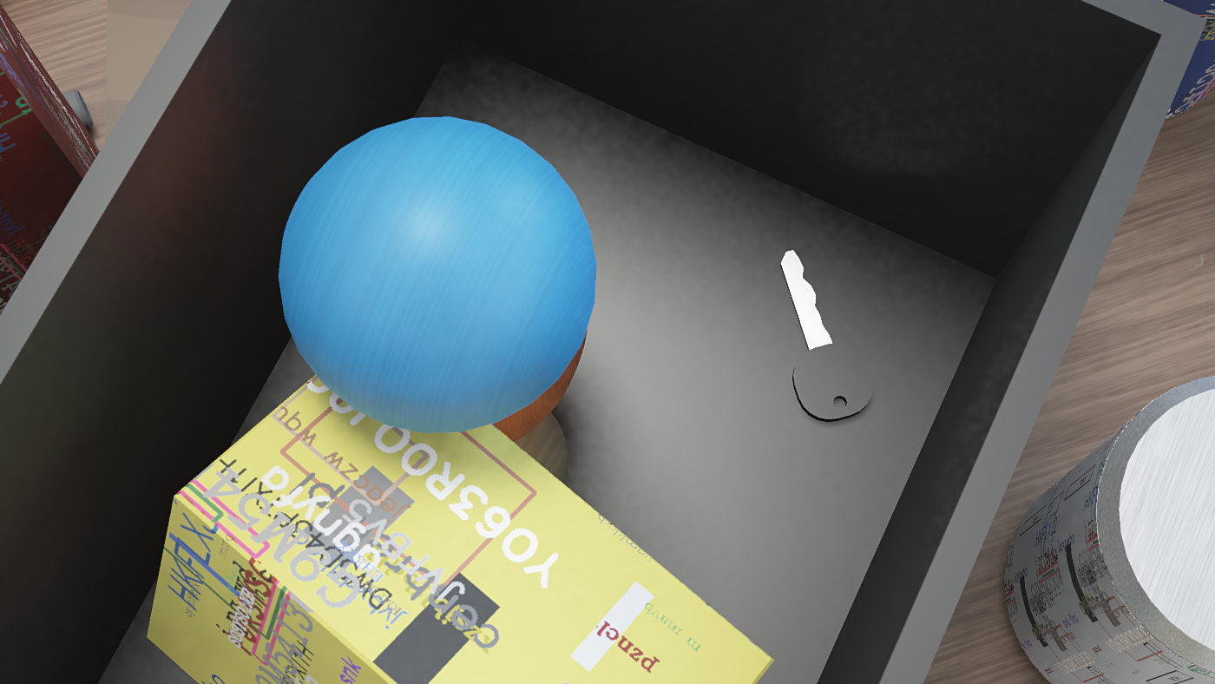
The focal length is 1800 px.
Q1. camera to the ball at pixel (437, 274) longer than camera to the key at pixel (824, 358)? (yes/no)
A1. No.

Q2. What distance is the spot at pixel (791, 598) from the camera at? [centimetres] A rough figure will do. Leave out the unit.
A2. 52

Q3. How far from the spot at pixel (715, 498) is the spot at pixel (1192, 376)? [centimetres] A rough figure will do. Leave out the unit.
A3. 15

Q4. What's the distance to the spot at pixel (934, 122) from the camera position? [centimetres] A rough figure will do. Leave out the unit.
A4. 48

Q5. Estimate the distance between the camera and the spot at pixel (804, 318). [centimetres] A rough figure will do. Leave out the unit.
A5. 54

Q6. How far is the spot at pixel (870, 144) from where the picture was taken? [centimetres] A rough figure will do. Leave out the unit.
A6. 50

